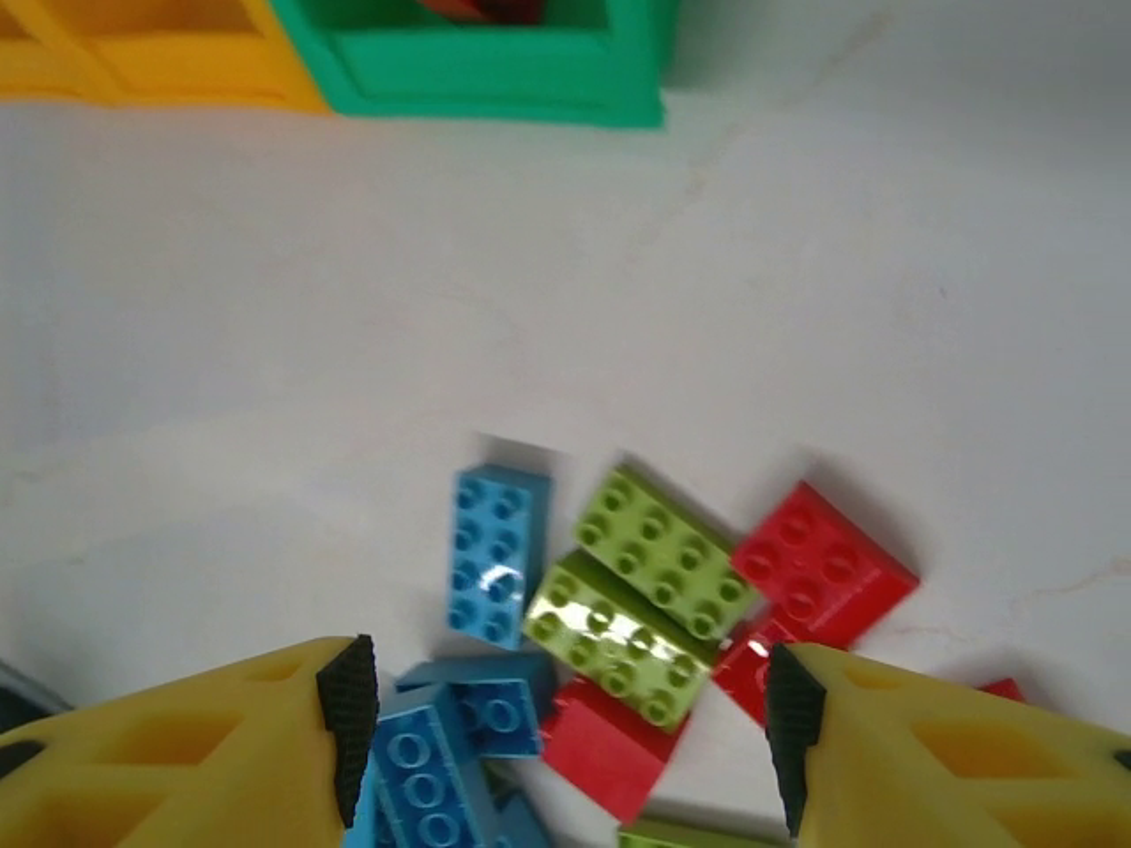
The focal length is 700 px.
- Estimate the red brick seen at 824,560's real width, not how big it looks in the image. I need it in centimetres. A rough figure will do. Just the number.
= 4
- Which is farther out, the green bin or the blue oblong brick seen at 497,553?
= blue oblong brick
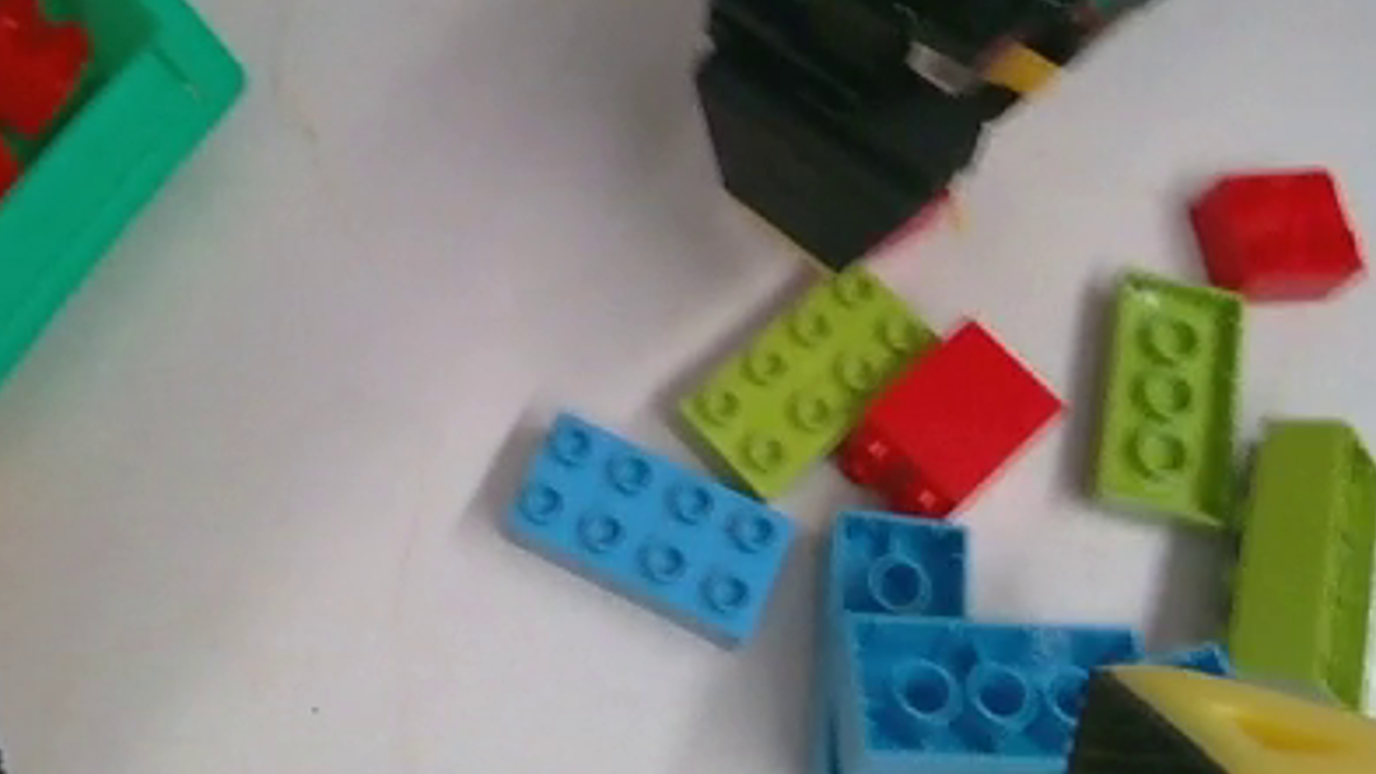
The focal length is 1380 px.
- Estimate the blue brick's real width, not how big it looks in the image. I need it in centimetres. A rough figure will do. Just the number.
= 3
